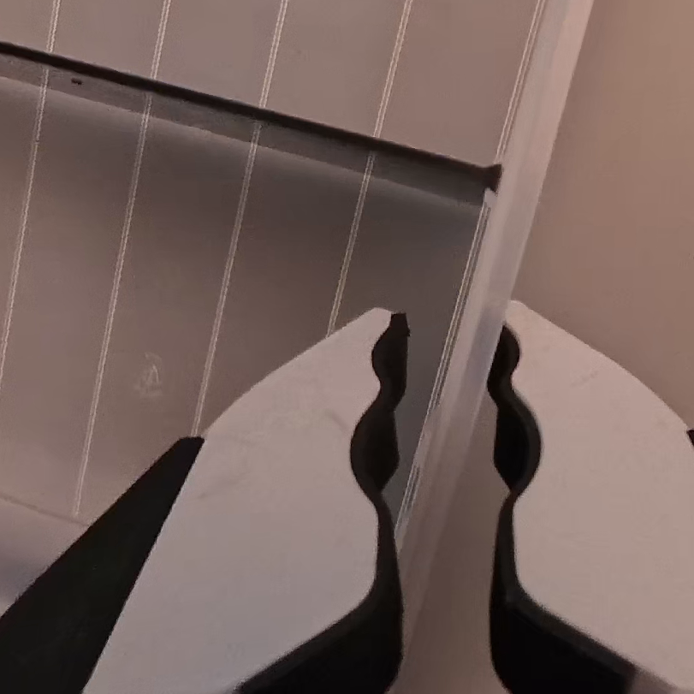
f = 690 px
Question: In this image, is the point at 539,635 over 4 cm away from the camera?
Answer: Yes.

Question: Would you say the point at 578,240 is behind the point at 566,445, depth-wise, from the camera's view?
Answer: Yes.

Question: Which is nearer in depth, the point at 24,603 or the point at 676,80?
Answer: point at 24,603

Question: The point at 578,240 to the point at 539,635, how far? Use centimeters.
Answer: 13.5

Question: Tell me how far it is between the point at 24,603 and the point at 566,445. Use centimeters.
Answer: 6.5

